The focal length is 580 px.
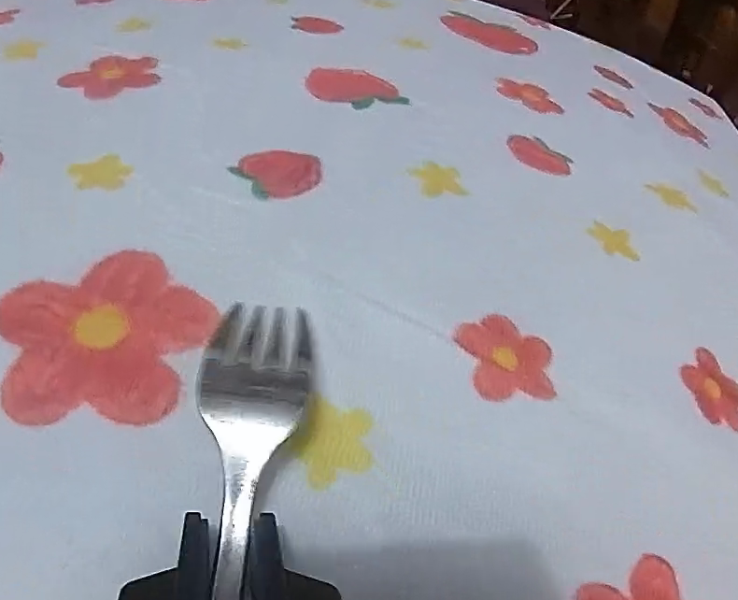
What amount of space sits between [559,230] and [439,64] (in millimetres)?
161

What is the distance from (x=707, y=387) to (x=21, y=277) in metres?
0.250

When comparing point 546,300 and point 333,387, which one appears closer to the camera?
point 333,387

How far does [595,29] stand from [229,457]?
81.8 cm

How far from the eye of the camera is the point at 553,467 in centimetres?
15.4

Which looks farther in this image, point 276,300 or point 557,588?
point 276,300

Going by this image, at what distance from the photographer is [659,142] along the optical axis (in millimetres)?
347

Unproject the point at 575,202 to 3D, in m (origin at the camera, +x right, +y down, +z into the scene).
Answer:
(0.098, -0.047, 0.257)

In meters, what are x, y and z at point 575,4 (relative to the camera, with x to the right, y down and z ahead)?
(0.378, -0.506, 0.849)

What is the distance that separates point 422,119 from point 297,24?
0.452ft

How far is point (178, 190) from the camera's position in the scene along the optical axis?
205mm

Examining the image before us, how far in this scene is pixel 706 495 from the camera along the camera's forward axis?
0.160 metres

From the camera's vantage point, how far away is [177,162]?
21.9 centimetres

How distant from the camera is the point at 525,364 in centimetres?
17.9

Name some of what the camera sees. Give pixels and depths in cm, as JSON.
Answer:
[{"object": "metal fork", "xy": [256, 372], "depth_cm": 13.9}]

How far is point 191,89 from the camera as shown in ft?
0.871

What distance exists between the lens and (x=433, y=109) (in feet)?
0.953

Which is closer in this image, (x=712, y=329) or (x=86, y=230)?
(x=86, y=230)
